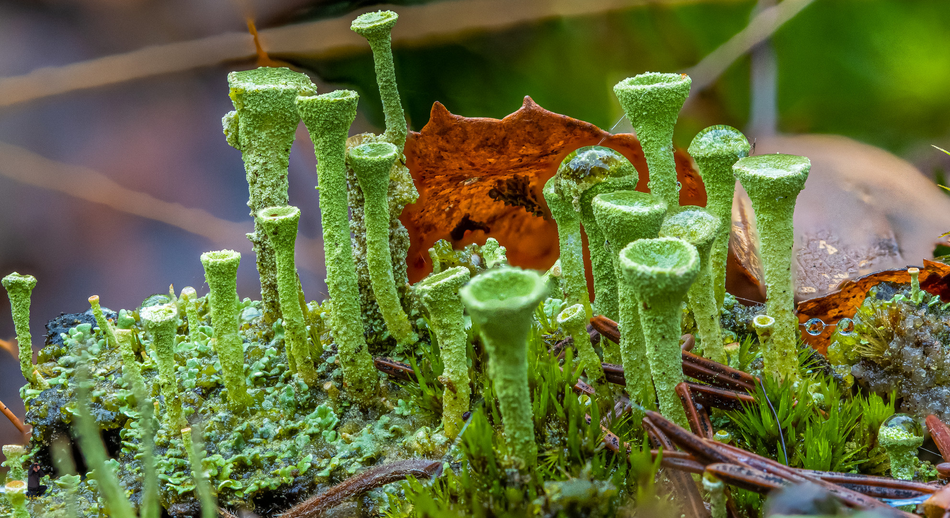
Work out how far the brown decaying leaf @ (x=502, y=180) is from the short lichen cup @ (x=337, y=233). (Unit: inches) Just the number.
=> 0.8
What's the camera depth reading for the point at (x=758, y=118)? (Unit: inches) Just the number.
=> 2.6
What's the z-distance of the short lichen cup @ (x=337, y=233) from the camera? (Unit: inches) Just the number.
=> 1.8
Looking at this photo, what's the depth of the point at (x=331, y=19)? (Unit: inches) Just the number.
=> 2.5
How much distance separates the camera from the brown decaying leaf @ (x=502, y=180)? (Unit: inches) Just the number.
=> 2.4
How far off is the point at (x=909, y=130) from whoever took this picture? (Unit: inches) Just the number.
=> 2.4
Tell me how far into the scene the point at (x=279, y=429) sits, measured from the camera. (Unit: inches) Just the number.
=> 1.8
